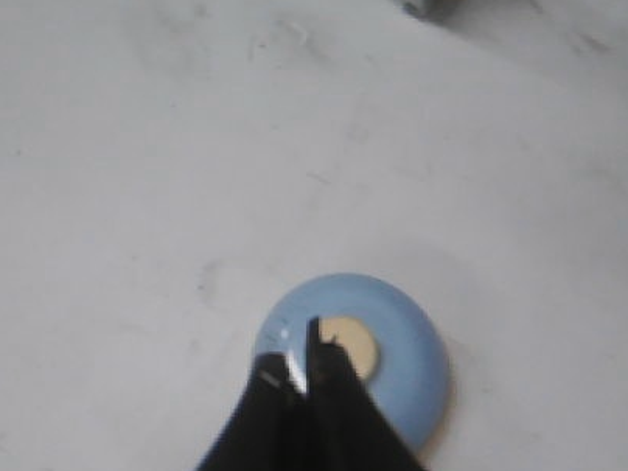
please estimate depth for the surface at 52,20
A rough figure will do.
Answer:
31 cm
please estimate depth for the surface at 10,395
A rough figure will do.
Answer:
25 cm
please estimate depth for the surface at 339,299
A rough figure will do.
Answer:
22 cm
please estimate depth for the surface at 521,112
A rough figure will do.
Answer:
28 cm
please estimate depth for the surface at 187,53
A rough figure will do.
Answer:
30 cm
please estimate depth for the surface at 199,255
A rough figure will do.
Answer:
27 cm
